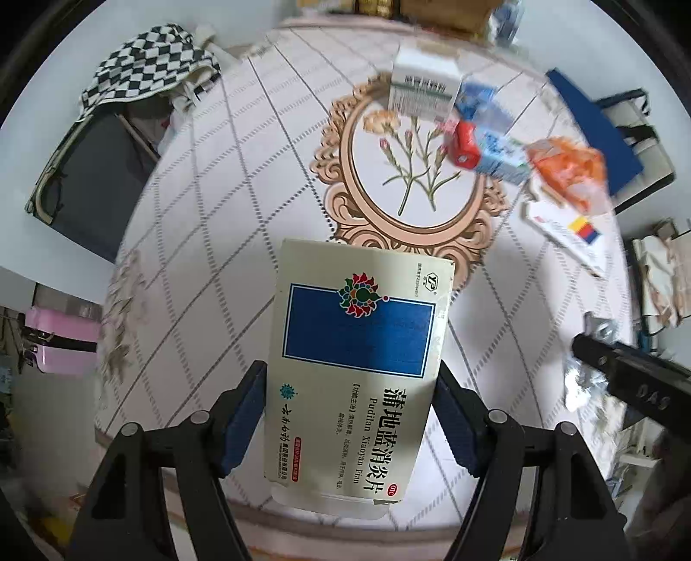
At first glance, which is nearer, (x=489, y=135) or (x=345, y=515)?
(x=345, y=515)

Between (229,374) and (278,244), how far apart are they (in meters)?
0.128

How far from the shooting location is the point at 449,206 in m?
0.245

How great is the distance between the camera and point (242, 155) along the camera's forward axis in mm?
259

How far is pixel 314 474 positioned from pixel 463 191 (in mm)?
281

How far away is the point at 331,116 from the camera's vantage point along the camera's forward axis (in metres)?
0.270

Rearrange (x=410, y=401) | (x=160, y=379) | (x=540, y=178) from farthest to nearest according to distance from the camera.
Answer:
1. (x=540, y=178)
2. (x=160, y=379)
3. (x=410, y=401)

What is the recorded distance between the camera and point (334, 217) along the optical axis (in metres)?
0.241

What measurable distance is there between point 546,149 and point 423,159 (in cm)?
21.4

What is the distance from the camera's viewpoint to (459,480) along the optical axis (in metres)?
0.192

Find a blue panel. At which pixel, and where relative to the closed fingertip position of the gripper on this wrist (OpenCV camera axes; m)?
(354,345), offset (0.003, -0.014, -0.029)

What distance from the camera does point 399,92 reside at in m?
0.256

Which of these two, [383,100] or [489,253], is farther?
[383,100]

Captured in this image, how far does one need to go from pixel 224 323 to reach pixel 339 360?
0.530ft

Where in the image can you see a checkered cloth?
[147,65]

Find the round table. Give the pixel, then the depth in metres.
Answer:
(216,259), 0.234 metres

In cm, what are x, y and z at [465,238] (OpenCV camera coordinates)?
(11.7, -5.4, 23.8)

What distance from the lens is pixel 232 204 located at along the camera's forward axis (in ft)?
0.805

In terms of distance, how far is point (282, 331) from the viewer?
10.3 centimetres

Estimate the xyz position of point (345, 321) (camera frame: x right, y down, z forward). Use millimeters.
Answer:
(-1, 11, 101)
